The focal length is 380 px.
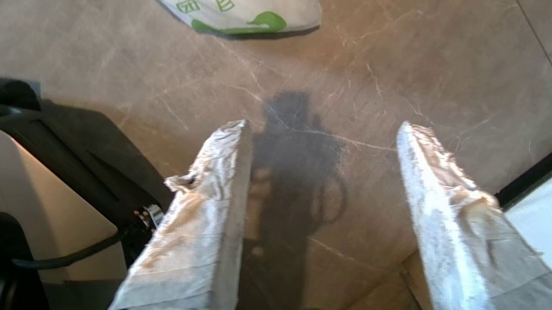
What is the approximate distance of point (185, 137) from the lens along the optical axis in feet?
2.120

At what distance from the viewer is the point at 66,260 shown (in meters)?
0.421

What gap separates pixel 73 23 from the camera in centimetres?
58.6

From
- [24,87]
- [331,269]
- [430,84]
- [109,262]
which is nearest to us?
[109,262]

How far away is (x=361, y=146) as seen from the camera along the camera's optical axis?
26.33 inches

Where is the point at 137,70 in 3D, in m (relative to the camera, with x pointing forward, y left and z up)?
(0.611, 0.218, 0.133)

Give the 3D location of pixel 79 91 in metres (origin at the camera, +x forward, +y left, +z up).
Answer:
(0.614, 0.310, 0.101)

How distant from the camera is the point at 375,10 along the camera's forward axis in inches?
23.99

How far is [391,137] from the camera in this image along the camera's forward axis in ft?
2.207

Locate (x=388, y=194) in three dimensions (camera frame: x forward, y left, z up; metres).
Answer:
(0.699, -0.208, -0.072)

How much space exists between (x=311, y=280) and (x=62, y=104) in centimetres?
53.3

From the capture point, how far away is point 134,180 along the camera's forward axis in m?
0.664

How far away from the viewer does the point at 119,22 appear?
59.0cm

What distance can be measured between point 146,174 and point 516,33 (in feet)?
2.236

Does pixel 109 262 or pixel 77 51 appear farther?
pixel 77 51

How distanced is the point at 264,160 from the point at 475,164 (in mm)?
396

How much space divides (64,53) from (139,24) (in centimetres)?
12.2

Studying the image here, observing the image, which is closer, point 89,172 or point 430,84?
point 89,172

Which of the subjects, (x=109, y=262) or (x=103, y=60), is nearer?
(x=109, y=262)

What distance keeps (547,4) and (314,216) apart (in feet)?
1.789

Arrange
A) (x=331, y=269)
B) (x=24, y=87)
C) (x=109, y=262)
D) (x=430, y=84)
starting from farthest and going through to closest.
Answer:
(x=331, y=269)
(x=430, y=84)
(x=24, y=87)
(x=109, y=262)

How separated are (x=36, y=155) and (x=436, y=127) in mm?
602

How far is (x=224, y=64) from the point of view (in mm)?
617
